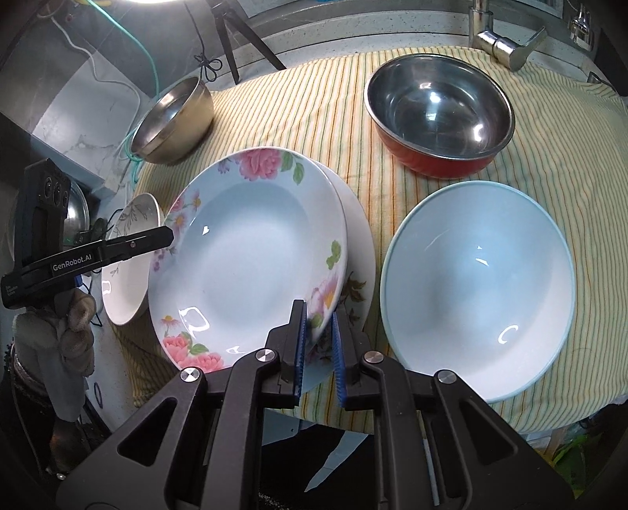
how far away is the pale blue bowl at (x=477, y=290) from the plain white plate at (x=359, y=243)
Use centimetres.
8.5
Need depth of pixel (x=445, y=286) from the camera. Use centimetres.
13.6
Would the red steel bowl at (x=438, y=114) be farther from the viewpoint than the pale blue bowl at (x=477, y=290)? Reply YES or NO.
YES
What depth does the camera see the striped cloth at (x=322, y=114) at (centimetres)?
22.7
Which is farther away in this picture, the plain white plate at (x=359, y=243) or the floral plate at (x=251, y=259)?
floral plate
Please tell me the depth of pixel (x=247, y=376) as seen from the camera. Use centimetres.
6.6
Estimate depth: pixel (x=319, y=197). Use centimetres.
14.8
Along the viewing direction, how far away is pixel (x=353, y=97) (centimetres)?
22.1
